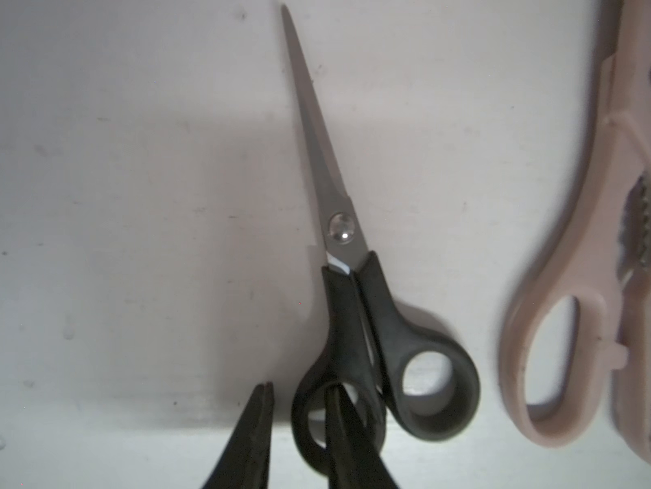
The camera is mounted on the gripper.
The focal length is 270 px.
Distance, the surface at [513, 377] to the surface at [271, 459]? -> My estimate is 8.9 centimeters.
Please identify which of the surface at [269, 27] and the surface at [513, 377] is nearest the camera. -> Pretty sure it's the surface at [269, 27].
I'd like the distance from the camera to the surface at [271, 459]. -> The depth is 9.9 centimeters.
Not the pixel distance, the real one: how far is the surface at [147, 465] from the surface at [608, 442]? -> Close to 17.1 centimeters.
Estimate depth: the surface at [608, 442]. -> The camera is 11.6 centimeters from the surface at [608, 442].
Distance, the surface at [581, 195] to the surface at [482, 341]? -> Roughly 5.5 centimeters.
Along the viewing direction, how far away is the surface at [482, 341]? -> The surface at [482, 341] sits about 10.4 centimeters away.
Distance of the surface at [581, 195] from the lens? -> That's 9.9 centimeters.
